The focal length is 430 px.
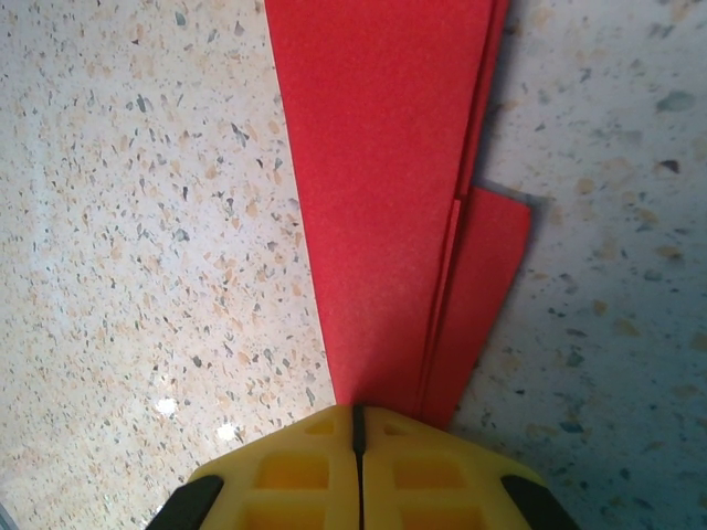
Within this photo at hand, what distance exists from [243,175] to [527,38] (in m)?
0.066

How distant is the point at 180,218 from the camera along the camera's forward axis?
0.118 m

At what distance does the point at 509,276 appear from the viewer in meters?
0.071

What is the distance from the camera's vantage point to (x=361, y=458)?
6.8 centimetres

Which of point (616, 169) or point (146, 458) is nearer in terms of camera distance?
point (616, 169)

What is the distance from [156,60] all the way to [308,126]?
5.7 centimetres

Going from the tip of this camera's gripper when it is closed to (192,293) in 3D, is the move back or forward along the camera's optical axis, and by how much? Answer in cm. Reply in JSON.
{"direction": "forward", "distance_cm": 2.8}

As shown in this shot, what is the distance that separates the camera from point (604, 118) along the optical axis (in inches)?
2.41

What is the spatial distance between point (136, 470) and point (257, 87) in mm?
144

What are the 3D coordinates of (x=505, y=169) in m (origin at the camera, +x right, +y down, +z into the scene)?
(0.024, -0.016, 0.070)

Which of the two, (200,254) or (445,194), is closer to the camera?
(445,194)

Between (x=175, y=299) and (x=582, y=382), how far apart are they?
0.349 ft

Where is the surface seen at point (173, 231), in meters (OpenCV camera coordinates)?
(-0.051, -0.011, 0.121)

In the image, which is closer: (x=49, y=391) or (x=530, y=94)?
(x=530, y=94)

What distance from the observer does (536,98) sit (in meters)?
0.065

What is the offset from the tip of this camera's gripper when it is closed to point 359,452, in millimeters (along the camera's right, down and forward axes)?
(-1, -5, -23)

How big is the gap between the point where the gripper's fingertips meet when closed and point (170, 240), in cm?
7.5

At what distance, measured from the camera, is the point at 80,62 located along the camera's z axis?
0.438ft

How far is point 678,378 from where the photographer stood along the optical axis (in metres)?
0.061

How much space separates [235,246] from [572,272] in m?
0.076

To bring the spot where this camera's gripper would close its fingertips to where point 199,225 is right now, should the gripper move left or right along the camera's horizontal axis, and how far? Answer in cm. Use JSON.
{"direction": "left", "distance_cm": 4.3}

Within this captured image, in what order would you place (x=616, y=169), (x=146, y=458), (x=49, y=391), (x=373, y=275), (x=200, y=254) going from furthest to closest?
1. (x=49, y=391)
2. (x=146, y=458)
3. (x=200, y=254)
4. (x=373, y=275)
5. (x=616, y=169)

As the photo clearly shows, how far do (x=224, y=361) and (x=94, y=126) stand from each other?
0.086 m

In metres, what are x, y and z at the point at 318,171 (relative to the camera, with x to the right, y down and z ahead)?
(-0.007, -0.020, 0.088)

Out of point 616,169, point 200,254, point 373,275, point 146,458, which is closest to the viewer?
point 616,169

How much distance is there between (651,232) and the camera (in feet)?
0.198

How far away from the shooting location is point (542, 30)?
63 mm
